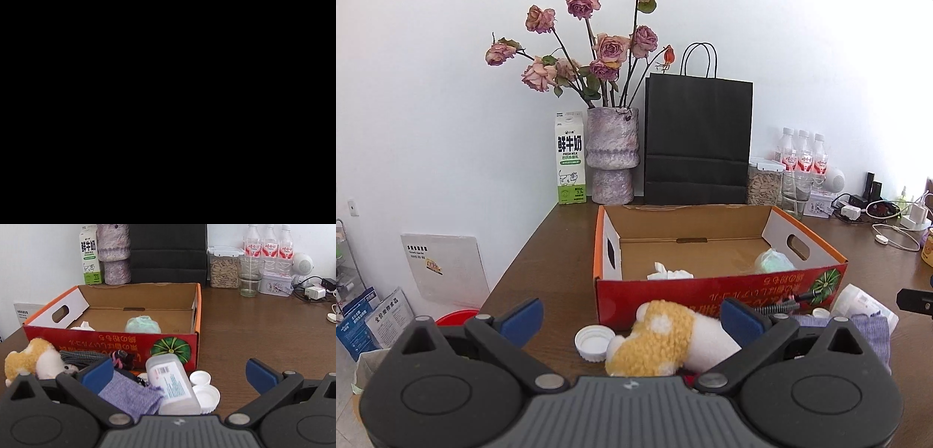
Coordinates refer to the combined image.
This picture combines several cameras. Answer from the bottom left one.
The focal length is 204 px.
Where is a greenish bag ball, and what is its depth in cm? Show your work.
Pixel: (142, 324)
Endpoints: (126, 323), (158, 325)
Span in pixels = sqrt((158 - 126)^2 + (325 - 323)^2) = 32 px
True span ≈ 5.5 cm
Distance from the camera = focal length * true span / span in pixels = 204 * 5.5 / 32 = 35.1 cm
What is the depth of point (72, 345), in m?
0.312
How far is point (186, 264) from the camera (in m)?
0.649
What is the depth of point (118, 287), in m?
0.507
